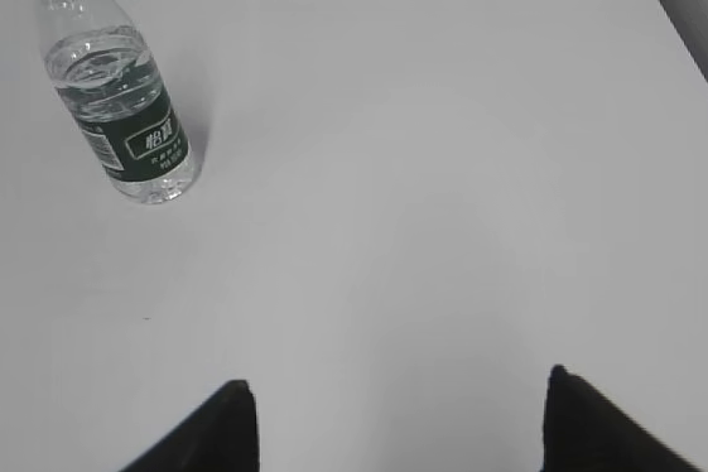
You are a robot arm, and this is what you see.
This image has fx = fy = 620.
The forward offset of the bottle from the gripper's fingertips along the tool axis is 285 millimeters.
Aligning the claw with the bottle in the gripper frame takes 168 millimeters left and 38 millimeters up.
